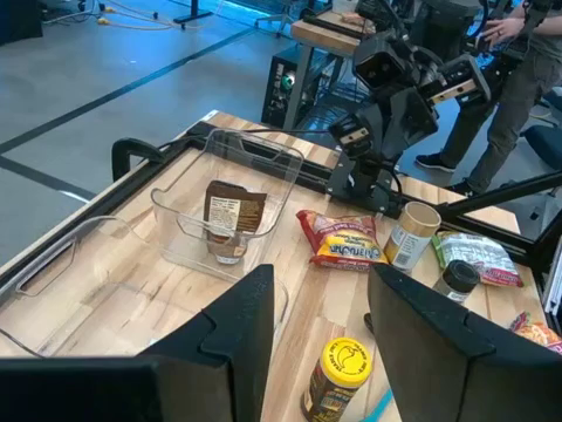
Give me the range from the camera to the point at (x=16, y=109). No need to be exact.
Maybe 250 centimeters.
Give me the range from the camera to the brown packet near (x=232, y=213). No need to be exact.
Maybe 53 centimeters.
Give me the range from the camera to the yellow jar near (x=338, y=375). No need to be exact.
Maybe 35 centimeters.
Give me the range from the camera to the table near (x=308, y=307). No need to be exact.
Maybe 54 centimeters.
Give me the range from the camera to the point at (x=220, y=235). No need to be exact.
Maybe 55 centimeters.
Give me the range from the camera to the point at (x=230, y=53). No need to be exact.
Maybe 416 centimeters.
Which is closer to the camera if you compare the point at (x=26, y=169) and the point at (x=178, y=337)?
Closer: the point at (x=178, y=337)
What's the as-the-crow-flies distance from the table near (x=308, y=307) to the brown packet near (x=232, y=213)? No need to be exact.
About 17 centimeters, straight-line.
